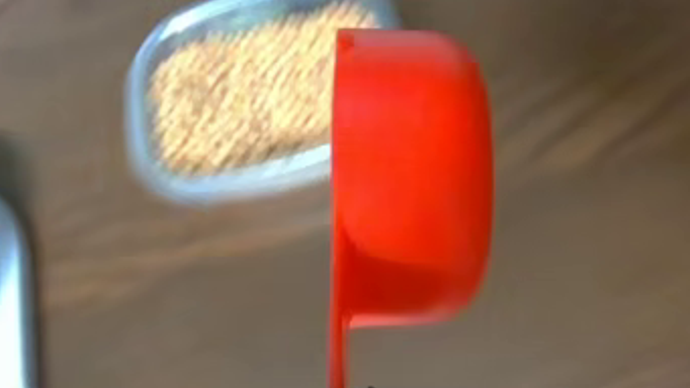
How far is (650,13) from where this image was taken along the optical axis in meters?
0.394

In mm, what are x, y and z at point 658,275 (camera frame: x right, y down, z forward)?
(167, 44, 350)

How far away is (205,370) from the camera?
0.410 m

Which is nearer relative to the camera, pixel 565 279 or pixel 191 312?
pixel 565 279

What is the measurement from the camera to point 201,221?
443mm

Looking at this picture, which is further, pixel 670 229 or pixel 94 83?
pixel 94 83

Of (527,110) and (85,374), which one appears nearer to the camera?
(527,110)

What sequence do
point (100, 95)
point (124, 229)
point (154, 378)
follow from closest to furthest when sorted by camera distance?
1. point (154, 378)
2. point (124, 229)
3. point (100, 95)

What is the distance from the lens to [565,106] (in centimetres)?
39.2

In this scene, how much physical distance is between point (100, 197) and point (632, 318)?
0.360 metres

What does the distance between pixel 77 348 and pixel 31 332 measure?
0.036 m

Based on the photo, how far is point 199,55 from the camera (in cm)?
40.9

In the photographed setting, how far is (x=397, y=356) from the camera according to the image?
37.7 centimetres

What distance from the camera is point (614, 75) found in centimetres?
38.9

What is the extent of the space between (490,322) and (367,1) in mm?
195

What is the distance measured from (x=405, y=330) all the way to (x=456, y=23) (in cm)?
19.9

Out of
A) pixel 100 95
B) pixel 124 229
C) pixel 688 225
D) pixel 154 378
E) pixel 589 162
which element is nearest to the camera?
pixel 688 225

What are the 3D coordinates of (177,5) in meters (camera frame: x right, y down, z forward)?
(-0.128, -0.144, 0.505)

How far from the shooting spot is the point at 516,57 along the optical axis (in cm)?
41.1

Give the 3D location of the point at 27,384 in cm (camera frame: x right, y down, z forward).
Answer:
(-21.4, 12.9, 42.9)

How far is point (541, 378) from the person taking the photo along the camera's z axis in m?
0.351

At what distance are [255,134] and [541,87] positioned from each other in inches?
6.80

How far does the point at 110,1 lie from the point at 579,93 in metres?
0.365
